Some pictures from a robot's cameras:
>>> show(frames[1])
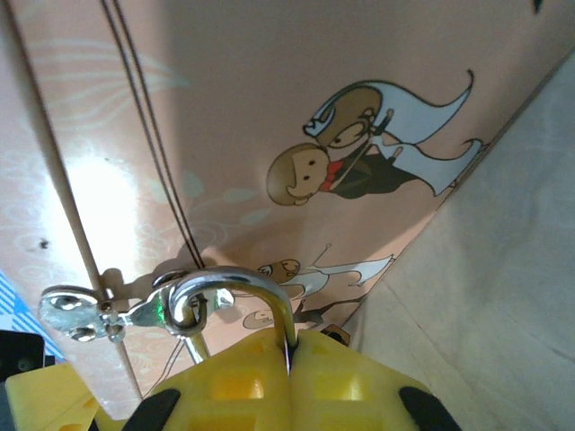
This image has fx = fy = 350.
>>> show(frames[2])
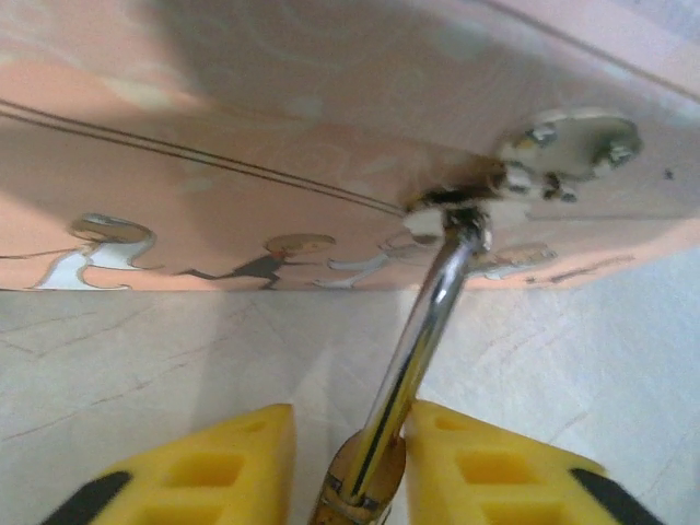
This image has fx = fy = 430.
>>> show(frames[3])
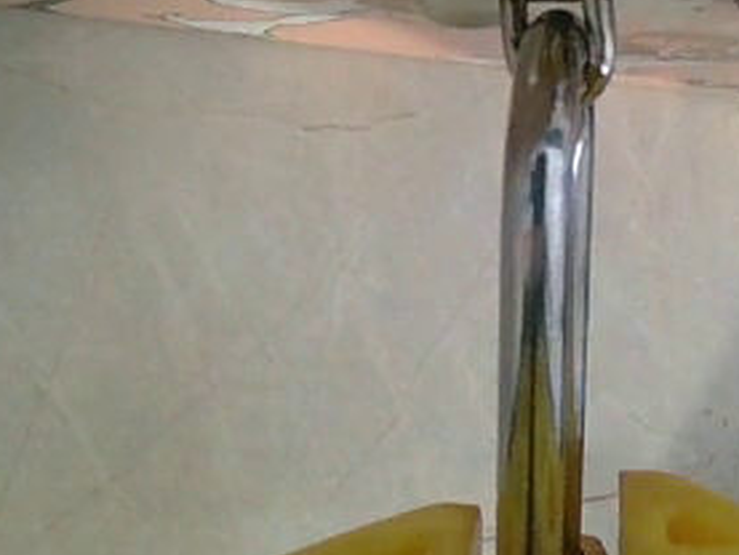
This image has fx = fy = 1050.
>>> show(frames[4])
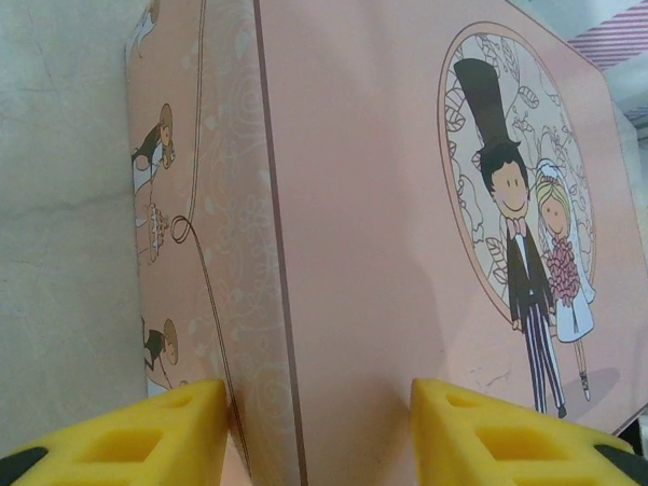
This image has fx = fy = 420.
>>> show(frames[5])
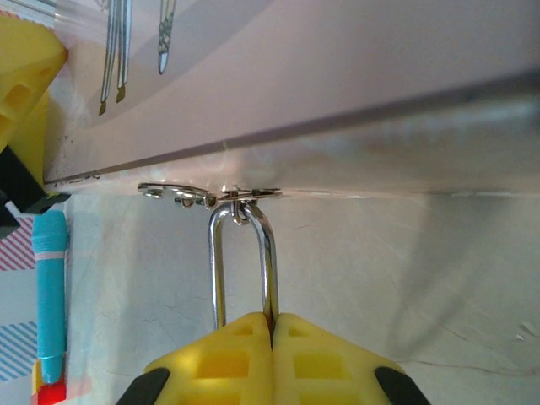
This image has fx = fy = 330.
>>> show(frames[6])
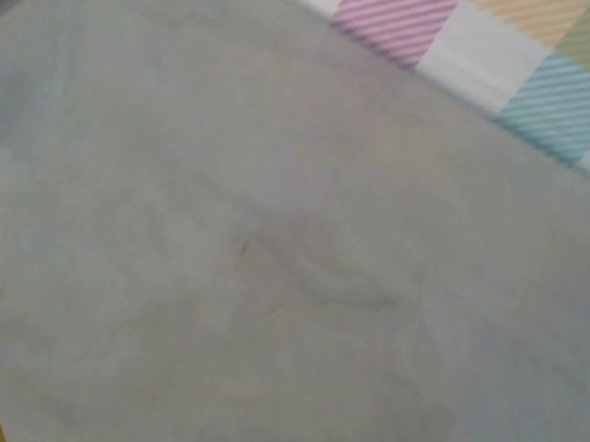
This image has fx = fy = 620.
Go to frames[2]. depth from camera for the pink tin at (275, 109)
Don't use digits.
two inches

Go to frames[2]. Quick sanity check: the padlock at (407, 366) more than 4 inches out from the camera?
no

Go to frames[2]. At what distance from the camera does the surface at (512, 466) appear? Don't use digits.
three inches

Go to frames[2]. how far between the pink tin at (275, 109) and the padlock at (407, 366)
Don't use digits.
two inches

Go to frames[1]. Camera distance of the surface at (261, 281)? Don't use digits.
three inches

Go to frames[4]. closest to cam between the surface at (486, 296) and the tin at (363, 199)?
the tin at (363, 199)

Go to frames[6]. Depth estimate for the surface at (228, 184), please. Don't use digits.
sixteen inches

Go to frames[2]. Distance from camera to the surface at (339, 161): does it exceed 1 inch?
yes

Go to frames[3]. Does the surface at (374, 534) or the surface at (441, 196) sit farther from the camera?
the surface at (441, 196)

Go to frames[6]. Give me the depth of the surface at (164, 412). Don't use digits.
twelve inches

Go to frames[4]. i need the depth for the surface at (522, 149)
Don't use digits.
six inches

